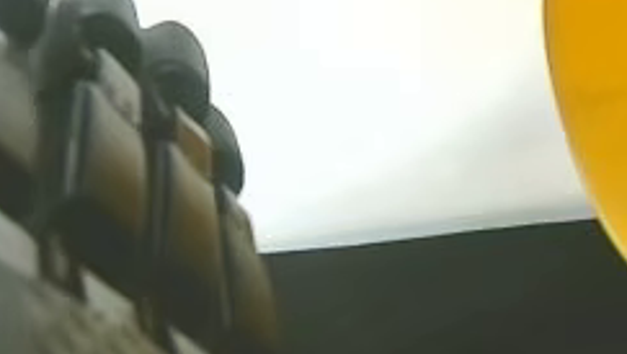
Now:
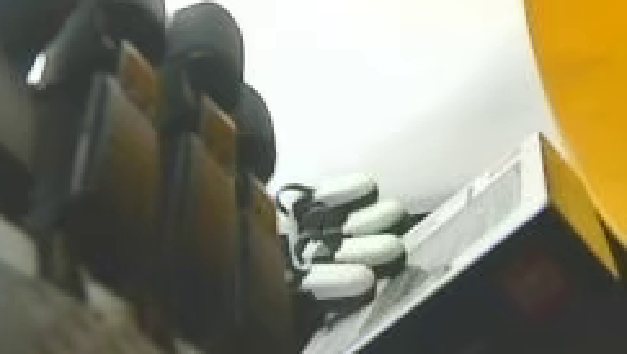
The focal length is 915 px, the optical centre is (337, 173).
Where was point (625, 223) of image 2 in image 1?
out of view
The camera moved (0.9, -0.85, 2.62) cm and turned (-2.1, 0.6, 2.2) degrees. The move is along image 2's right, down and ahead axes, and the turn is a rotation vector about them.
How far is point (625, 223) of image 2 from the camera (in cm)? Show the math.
Same point in image 1: out of view, so can't triangulate
Depth ≈ 43.2 cm
